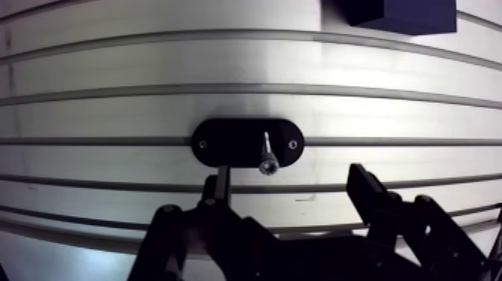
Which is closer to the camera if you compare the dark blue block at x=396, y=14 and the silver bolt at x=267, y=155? The dark blue block
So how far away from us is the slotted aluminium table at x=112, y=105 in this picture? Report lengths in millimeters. 262 millimeters
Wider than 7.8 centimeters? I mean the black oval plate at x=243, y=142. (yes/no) No
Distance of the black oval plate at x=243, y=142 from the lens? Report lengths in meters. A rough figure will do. 0.26 meters
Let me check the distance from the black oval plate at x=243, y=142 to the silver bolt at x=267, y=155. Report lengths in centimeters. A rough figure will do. 4 centimeters
